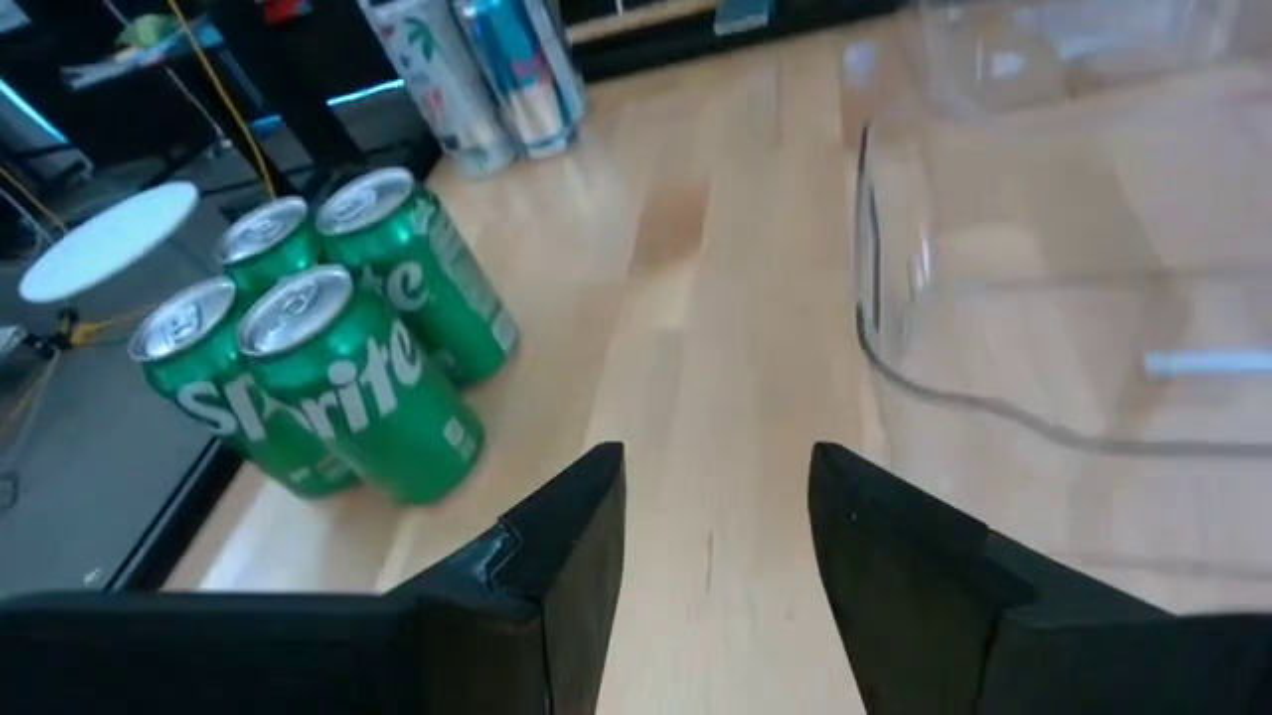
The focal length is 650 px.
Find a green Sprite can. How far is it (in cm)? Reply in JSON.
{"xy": [386, 227], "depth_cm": 31.6}
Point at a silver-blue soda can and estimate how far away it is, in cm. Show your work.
Position in the image: (505, 36)
Opposite edges: (491, 83), (546, 59)
Apparent span = sqrt((546 - 491)**2 + (83 - 59)**2) = 60 px
True span ~ 4.9 cm
Distance = focal length * true span / apparent span = 650 * 4.9 / 60 = 53.1 cm
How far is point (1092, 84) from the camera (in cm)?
40.4
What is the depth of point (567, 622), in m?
0.068
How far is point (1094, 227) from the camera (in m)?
0.329
